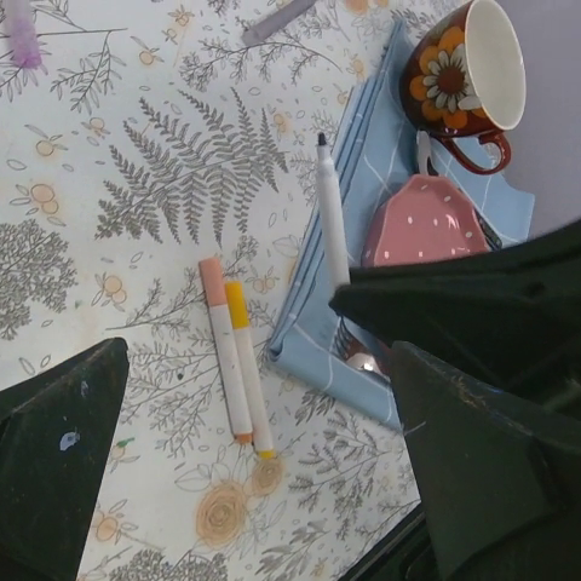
1. If you had to point to where the brown flowered cup isn't, would you point right or left of centre?
left
2. To open up the sideways distance to the brown flowered cup, should the arm shift left or right as seen by the wrist camera?
left
